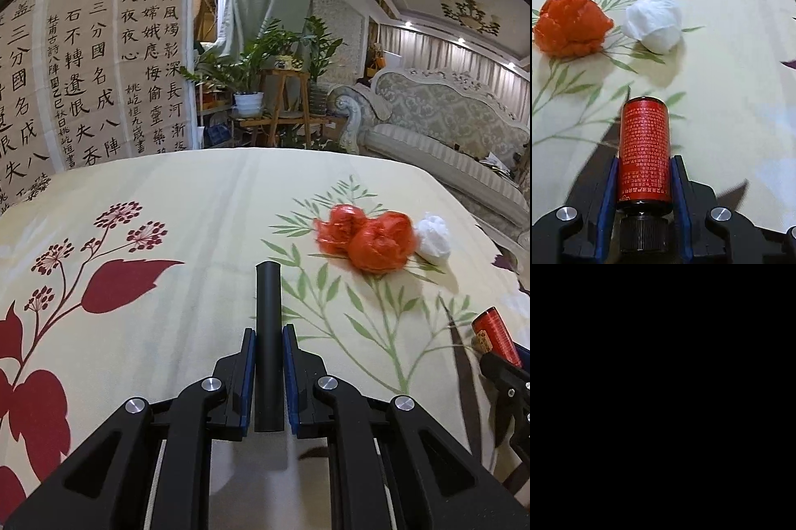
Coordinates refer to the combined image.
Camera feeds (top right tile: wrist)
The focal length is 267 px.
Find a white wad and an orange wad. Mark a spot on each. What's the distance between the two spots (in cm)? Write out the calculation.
White wad: at (656, 23), depth: about 16.9 cm
Orange wad: at (571, 27), depth: about 16.8 cm
Gap in the image plane: about 5.6 cm
Depth gap = 16.9 - 16.8 = 0.1 cm
Distance = sqrt(gap in the image plane^2 + depth gap^2) = sqrt(5.6^2 + 0.1^2) = 5.6 cm
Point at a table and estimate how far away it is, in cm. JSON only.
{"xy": [731, 1], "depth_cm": 24.4}
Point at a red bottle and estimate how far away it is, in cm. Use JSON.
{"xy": [645, 153], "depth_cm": 11.0}
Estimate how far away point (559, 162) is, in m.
0.136
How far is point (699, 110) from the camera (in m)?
0.156
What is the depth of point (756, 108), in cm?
15.5
